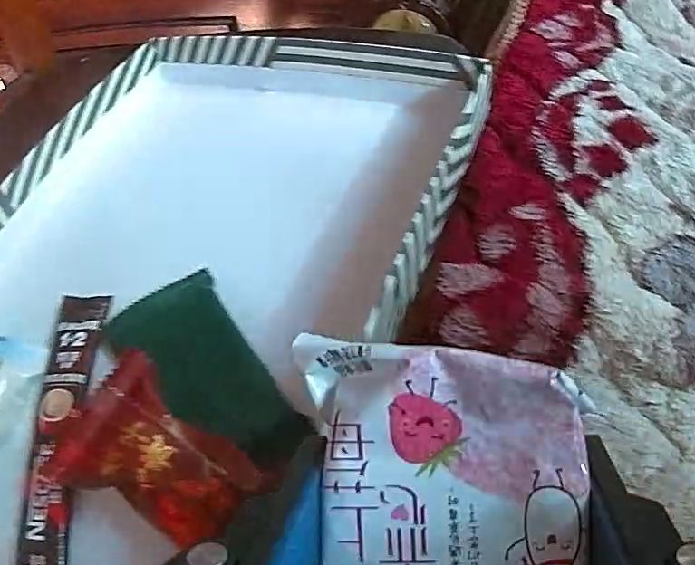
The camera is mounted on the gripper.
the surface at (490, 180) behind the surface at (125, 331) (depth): 6.9 cm
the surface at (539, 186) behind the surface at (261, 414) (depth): 8.6 cm
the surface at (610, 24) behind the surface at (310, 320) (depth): 16.7 cm
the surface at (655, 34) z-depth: 38.1 cm
